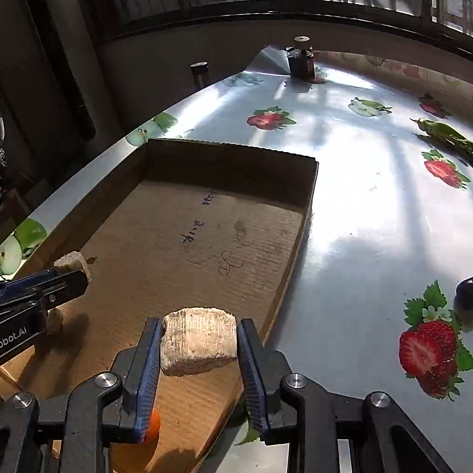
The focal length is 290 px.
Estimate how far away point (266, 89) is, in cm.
48.3
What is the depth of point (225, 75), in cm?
129.1
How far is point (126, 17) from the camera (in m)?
1.453
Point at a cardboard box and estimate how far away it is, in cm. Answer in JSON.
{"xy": [189, 223], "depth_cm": 26.6}
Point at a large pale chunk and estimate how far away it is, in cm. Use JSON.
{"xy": [200, 340], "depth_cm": 10.5}
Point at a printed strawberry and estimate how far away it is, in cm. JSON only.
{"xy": [419, 353], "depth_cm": 14.6}
